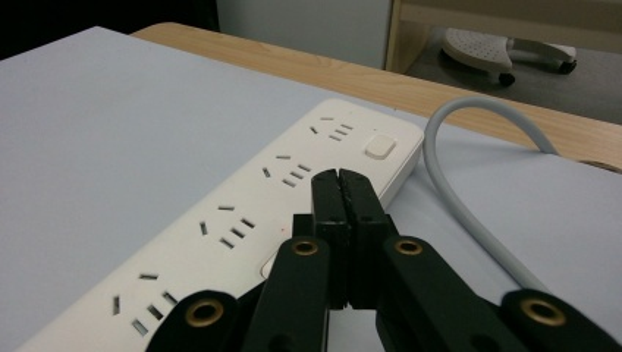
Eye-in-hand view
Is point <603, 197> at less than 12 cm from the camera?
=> Nope.
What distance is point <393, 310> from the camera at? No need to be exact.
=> Depth: 7 cm.
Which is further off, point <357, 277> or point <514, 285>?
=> I think point <514, 285>.
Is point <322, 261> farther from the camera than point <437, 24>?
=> Nope.
